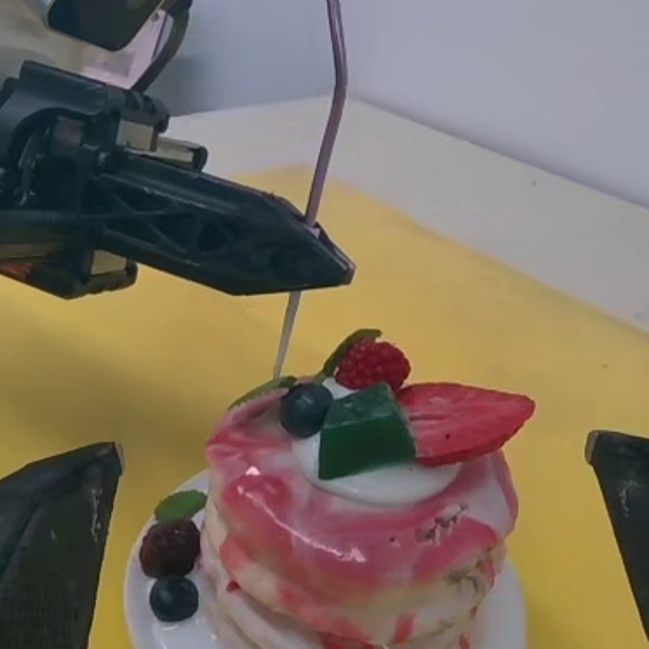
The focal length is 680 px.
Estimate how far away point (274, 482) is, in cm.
16.4
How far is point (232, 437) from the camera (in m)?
0.180
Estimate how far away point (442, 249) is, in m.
0.461
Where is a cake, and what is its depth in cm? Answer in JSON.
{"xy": [361, 508], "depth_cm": 15.5}
